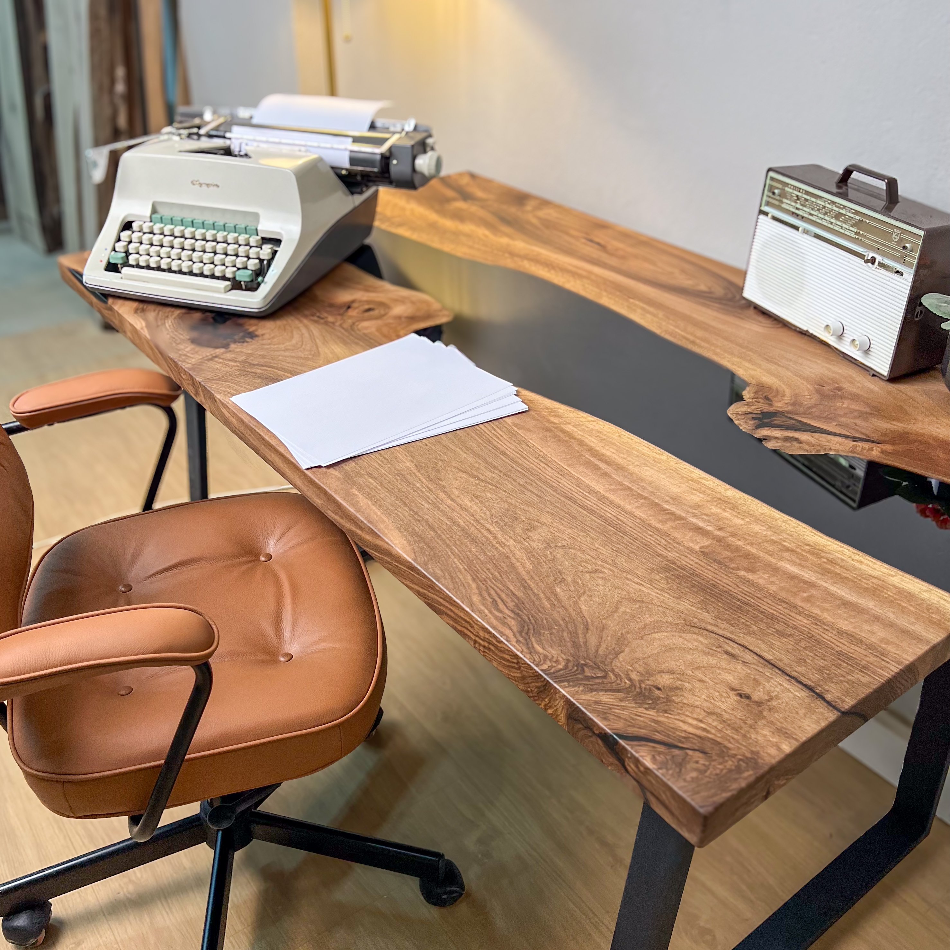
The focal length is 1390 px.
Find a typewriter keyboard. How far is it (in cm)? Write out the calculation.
Pixel: (194, 253)
Edges: (114, 247), (273, 256)
Apparent size = sqrt((273 - 114)^2 + (256 - 247)^2) = 159 px
True size: about 24.7 cm
Distance = focal length * true size / apparent size = 1390 * 24.7 / 159 = 215.9 cm
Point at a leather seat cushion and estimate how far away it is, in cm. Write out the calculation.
Pixel: (255, 664)
Edges: (15, 755), (366, 573)
Apparent size = sqrt((366 - 15)^2 + (755 - 573)^2) = 395 px
True size: about 51.0 cm
Distance = focal length * true size / apparent size = 1390 * 51.0 / 395 = 179.5 cm
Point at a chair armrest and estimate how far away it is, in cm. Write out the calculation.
Pixel: (91, 396)
Edges: (10, 409), (177, 383)
Apparent size = sqrt((177 - 10)^2 + (409 - 383)^2) = 169 px
True size: about 24.4 cm
Distance = focal length * true size / apparent size = 1390 * 24.4 / 169 = 200.7 cm
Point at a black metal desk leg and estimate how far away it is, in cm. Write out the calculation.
Pixel: (197, 448)
Edges: (193, 396), (199, 500)
Apparent size = sqrt((199 - 193)^2 + (500 - 396)^2) = 104 px
True size: about 18.1 cm
Distance = focal length * true size / apparent size = 1390 * 18.1 / 104 = 241.9 cm
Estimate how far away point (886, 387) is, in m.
1.932
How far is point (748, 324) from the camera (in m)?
2.110
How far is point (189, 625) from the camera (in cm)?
155.8
